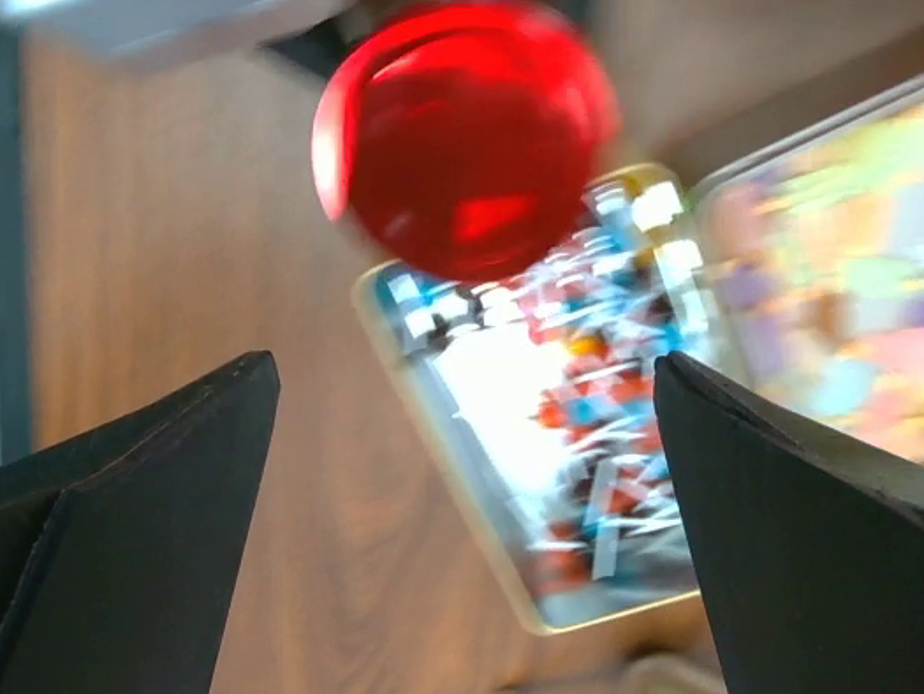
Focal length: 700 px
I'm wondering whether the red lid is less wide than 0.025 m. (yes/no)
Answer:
no
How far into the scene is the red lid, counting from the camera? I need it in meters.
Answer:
0.15 m
